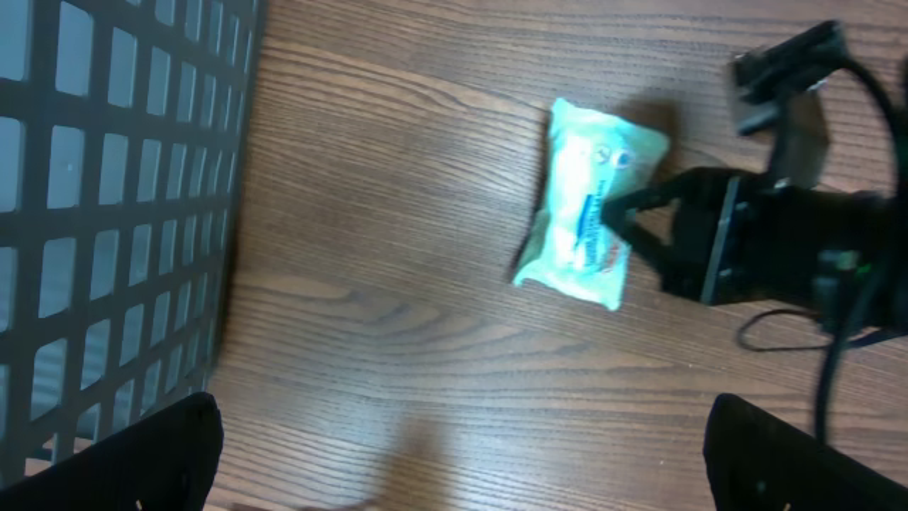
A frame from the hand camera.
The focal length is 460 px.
Compute the lateral displacement of the teal packet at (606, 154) from the center of the fingertips. [m] Use a full sentence. Taken left-right from the claw, the teal packet is located 0.10 metres right.
Distance the end effector must still advance to come level with the teal packet (m)? Use a full sentence. Along the tool axis, the teal packet sits beyond the tool tip by 0.23 metres.
